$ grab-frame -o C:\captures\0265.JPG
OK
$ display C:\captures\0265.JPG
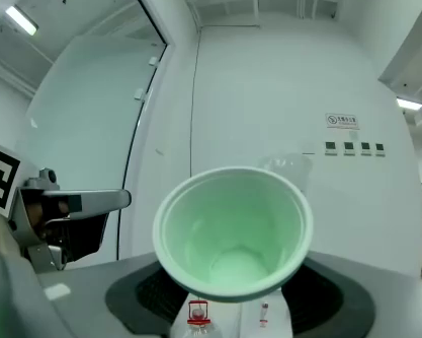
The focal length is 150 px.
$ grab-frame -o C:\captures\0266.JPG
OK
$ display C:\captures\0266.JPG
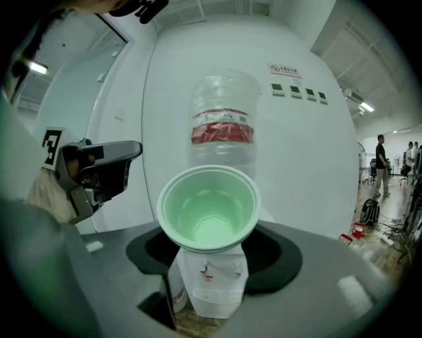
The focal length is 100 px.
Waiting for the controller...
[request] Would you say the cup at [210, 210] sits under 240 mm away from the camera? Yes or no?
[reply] Yes.
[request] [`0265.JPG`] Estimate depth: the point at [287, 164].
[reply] From the lens, the point at [287, 164] is about 656 mm away.
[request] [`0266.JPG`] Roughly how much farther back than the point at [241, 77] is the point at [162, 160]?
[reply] The distance from the camera to the point at [162, 160] exceeds that to the point at [241, 77] by 317 mm.
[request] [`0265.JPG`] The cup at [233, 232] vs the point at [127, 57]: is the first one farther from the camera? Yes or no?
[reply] No.
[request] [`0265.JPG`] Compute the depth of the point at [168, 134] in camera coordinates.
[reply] In camera coordinates, the point at [168, 134] has a depth of 1224 mm.
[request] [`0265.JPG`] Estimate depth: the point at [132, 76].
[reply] The z-distance from the camera to the point at [132, 76] is 981 mm.
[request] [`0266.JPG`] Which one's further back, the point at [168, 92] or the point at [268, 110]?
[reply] Between the point at [168, 92] and the point at [268, 110], the more distant from the lens is the point at [168, 92].
